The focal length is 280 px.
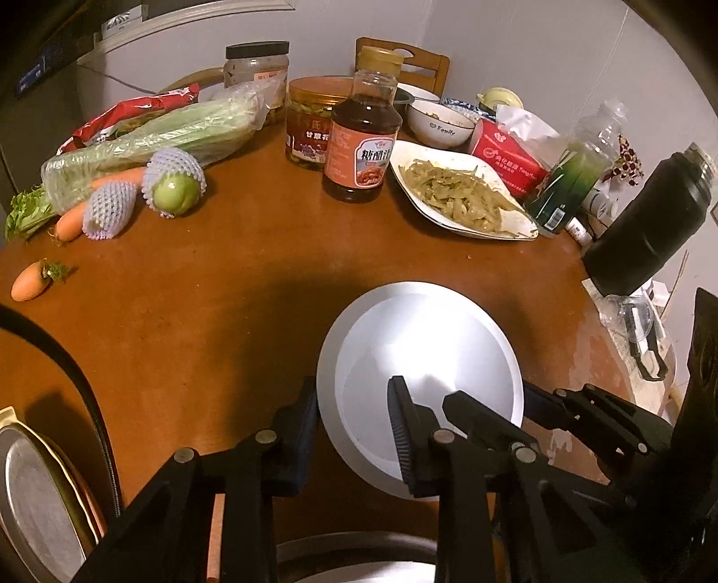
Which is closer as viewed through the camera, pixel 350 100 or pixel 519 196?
pixel 350 100

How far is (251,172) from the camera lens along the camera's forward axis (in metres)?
0.259

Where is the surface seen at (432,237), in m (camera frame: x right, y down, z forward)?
(0.074, -0.074, 0.254)

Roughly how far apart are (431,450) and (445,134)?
0.405m

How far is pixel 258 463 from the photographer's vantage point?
0.214 feet

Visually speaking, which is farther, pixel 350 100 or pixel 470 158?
pixel 470 158

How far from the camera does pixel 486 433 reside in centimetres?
10.2

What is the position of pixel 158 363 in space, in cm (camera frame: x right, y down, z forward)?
(-13.4, 3.4, 14.8)

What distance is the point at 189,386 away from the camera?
0.481ft

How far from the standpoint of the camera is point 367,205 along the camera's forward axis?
259 millimetres

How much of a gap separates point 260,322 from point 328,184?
15.3 centimetres

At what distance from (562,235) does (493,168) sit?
0.504 ft

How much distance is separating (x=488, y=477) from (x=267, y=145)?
0.381 meters

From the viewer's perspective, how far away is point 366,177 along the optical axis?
0.228m

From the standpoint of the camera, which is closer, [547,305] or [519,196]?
[547,305]

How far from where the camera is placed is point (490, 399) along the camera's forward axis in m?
0.137

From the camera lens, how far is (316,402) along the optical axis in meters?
0.106

